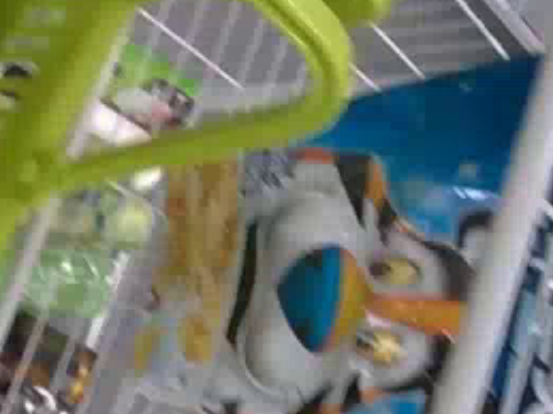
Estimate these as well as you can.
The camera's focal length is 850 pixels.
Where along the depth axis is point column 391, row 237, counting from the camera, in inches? 17.2
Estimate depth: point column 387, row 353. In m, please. 0.420
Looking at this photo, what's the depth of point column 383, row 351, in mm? 422
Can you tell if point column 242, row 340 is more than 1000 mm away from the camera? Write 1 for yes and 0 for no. 0
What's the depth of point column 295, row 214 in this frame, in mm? 457
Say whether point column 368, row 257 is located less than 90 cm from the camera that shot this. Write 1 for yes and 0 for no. 1
